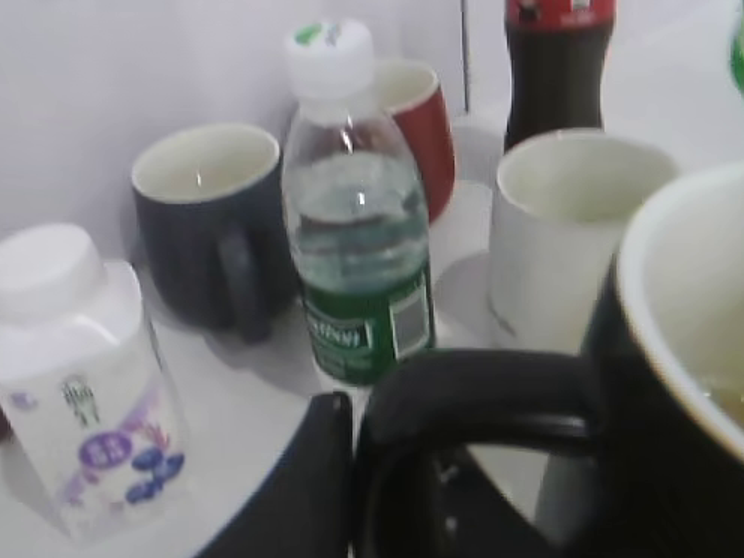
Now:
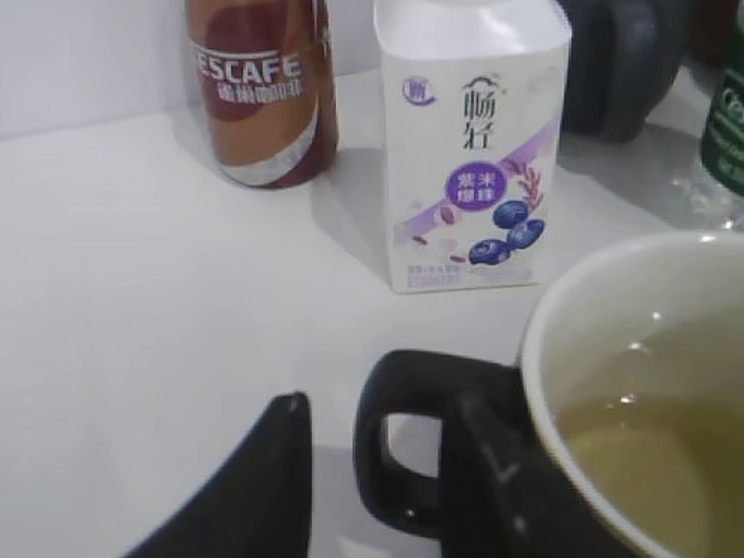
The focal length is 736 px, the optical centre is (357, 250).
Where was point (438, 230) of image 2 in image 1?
[89, 489]
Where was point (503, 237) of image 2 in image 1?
[149, 477]
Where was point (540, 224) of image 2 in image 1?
[179, 457]
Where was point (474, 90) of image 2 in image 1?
[70, 387]
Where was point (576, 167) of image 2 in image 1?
[239, 362]
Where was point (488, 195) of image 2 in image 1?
[119, 453]
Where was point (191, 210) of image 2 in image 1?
out of view
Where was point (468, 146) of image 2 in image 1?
[84, 425]
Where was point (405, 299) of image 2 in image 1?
[85, 547]
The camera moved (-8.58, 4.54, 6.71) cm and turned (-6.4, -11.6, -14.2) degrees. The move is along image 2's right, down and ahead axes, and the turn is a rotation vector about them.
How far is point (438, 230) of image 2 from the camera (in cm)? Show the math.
In image 1: (89, 489)
Lens distortion: small
Without the rotation = (89, 489) rotated by (6.4, 11.6, 14.2) degrees = (215, 342)
Shift in x = 215 - 438 = -223 px
Pixels from centre = 215 - 357 = -142 px
Depth = (focal length · move right - pixels from centre · move ahead) / shift = (736 · (-8.58) - (-142) · 6.71) / (-223) = (-6314.88 - (-952.82)) / (-223) = -5362.06 / (-223) = 24.0 cm
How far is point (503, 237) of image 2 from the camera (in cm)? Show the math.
In image 1: (149, 477)
Lens distortion: small
Without the rotation = (149, 477) rotated by (6.4, 11.6, 14.2) degrees = (269, 347)
Shift in x = 269 - 503 = -234 px
Pixels from centre = 269 - 357 = -88 px
Depth = (focal length · move right - pixels from centre · move ahead) / shift = (736 · (-8.58) - (-88) · 6.71) / (-234) = (-6314.88 - (-590.48)) / (-234) = -5724.4 / (-234) = 24.5 cm
